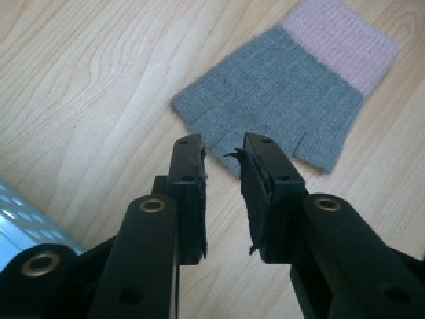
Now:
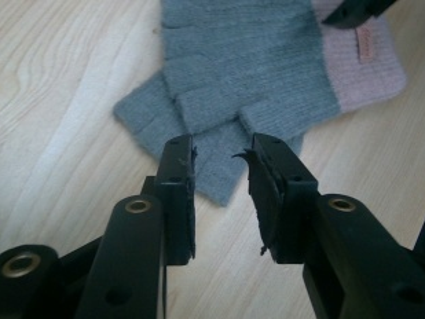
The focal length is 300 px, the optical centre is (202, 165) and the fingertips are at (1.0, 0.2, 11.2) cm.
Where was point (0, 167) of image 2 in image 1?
[72, 146]
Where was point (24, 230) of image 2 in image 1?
[89, 202]
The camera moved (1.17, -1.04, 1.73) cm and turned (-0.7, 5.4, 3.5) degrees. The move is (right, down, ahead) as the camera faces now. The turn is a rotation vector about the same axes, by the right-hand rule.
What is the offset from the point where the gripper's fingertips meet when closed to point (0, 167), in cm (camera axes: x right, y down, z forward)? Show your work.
Same point in image 1: (72, 146)
Lens distortion: small
Corrected for the turn = (72, 146) rotated by (0.7, -5.4, -3.5) degrees = (36, 151)
Disparity in x = 36 - 0 = 36 px
Pixels from centre = 36 - 202 = -166 px
Depth = (focal length * move right - pixels from centre * move ahead) / disparity = (300 * 1.17 - (-166) * 1.73) / 36 = (351 - (-287.18)) / 36 = 638.18 / 36 = 17.7 cm
Right of the camera = (x - centre x) * depth / focal length = (0 - 202) * 17.7 / 300 = -11.9 cm
Down from the camera = (y - centre y) * depth / focal length = (167 - 165) * 17.7 / 300 = 0.1 cm
Offset = (right, down, depth) - fingertips = (-11.9, 0.1, 17.7) - (1.0, 0.2, 11.2) = (-12.9, -0.1, 6.5) cm
If I closed now, would that point be between the fingertips? no
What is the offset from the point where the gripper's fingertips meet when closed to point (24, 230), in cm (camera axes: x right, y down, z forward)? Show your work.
Same point in image 1: (89, 202)
Lens distortion: small
Corrected for the turn = (89, 202) rotated by (0.7, -5.4, -3.5) degrees = (58, 208)
Disparity in x = 58 - 24 = 34 px
Pixels from centre = 58 - 202 = -144 px
Depth = (focal length * move right - pixels from centre * move ahead) / disparity = (300 * 1.17 - (-144) * 1.73) / 34 = (351 - (-249.12)) / 34 = 600.12 / 34 = 17.7 cm
Right of the camera ~ -10.7 cm
Down from the camera ~ 3.9 cm
Offset = (right, down, depth) - fingertips = (-10.7, 3.9, 17.7) - (1.0, 0.2, 11.2) = (-11.7, 3.7, 6.5) cm
If I closed now, would that point be between the fingertips? no
